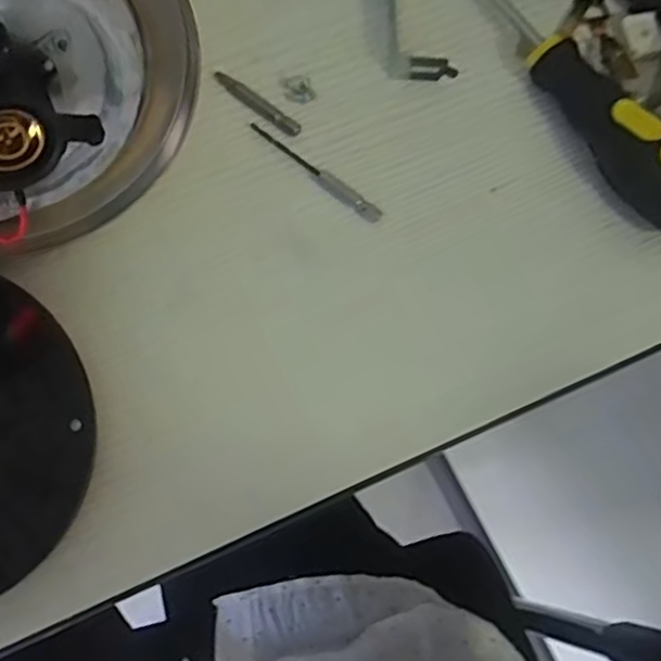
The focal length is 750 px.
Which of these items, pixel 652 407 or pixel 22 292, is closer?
pixel 22 292

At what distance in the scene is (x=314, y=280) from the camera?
1.084 ft

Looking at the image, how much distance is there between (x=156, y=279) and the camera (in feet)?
1.038

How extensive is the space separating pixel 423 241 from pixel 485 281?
32 millimetres

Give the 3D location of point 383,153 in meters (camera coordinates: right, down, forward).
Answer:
(0.020, -0.080, 0.357)

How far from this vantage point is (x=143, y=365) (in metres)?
0.310

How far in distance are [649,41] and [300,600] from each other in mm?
375

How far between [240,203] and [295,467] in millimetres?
118

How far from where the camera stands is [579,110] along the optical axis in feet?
1.194

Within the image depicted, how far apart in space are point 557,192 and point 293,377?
0.148m

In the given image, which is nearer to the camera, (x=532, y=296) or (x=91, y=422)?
(x=91, y=422)

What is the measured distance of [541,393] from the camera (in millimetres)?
337

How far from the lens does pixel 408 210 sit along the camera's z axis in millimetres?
349

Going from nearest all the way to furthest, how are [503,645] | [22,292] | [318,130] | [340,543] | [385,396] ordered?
[22,292] < [385,396] < [318,130] < [503,645] < [340,543]

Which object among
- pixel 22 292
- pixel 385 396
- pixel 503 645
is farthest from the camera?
pixel 503 645

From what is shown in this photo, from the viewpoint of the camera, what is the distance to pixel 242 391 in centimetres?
31.9

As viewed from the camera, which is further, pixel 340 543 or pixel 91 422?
pixel 340 543

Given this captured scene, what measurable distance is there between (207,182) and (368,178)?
73 millimetres

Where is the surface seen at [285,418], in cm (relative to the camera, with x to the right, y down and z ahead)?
(-2.1, 3.8, 32.0)

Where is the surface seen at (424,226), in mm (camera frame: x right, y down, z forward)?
(38, -45, 349)

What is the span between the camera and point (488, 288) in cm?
34.6

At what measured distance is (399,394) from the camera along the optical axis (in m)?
0.321

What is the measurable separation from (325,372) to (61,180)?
0.134 meters
